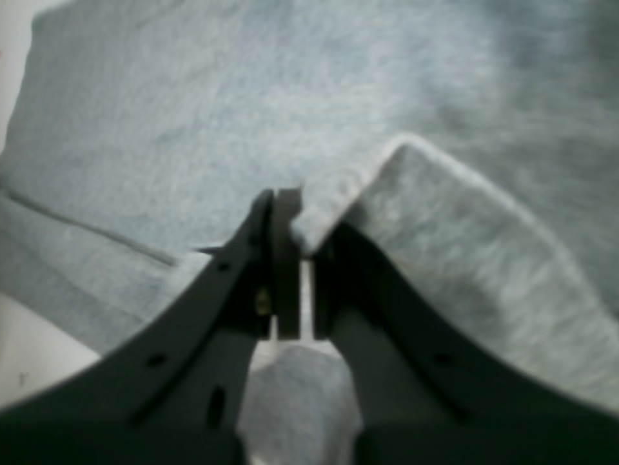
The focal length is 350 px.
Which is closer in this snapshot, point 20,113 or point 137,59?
point 137,59

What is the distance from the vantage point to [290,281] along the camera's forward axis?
0.306 ft

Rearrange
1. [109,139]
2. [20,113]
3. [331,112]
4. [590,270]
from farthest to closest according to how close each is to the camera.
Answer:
[20,113], [109,139], [331,112], [590,270]

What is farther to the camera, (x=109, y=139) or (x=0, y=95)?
(x=0, y=95)

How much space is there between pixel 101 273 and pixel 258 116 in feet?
0.629

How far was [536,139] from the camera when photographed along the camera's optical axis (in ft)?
0.508

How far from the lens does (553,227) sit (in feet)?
0.465

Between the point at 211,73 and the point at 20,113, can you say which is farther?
the point at 20,113

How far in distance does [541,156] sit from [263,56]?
0.614 ft

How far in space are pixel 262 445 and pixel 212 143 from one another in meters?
0.200

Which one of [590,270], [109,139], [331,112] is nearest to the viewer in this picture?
[590,270]

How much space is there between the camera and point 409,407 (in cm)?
6.1

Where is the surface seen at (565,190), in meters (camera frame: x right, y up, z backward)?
(0.105, 0.017, -0.147)

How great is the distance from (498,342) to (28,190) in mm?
489

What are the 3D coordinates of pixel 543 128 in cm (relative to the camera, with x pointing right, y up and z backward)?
(10.1, 4.5, -15.4)

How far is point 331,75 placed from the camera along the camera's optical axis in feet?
0.709

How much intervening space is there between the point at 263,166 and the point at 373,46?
0.318ft

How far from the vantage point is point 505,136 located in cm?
16.1

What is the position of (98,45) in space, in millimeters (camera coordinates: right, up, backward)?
(-230, 204, -379)

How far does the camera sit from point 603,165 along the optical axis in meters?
0.142

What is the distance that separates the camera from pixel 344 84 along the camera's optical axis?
0.211 metres

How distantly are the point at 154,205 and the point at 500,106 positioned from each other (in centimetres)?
24.6

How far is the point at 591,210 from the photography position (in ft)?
0.464
